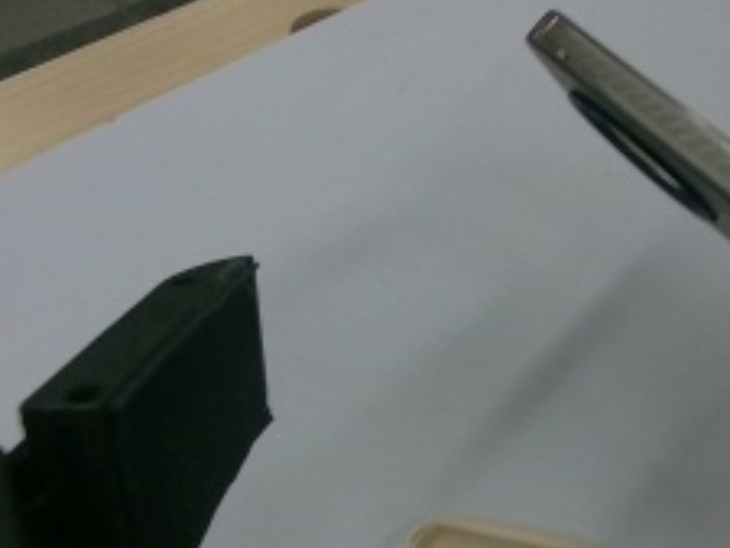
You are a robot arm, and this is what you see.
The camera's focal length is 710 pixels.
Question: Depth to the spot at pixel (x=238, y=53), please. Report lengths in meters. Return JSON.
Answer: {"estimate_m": 0.441}

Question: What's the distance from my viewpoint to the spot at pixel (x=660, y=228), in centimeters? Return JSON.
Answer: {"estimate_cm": 31.2}

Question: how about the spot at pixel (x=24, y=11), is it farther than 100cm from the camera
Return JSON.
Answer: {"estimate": true}

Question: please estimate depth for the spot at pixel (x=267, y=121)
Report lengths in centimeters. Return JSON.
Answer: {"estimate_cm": 36.8}

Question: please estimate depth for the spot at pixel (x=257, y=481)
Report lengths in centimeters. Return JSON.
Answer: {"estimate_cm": 25.2}

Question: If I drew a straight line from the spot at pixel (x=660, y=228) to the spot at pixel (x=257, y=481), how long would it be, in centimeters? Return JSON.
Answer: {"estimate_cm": 20.4}

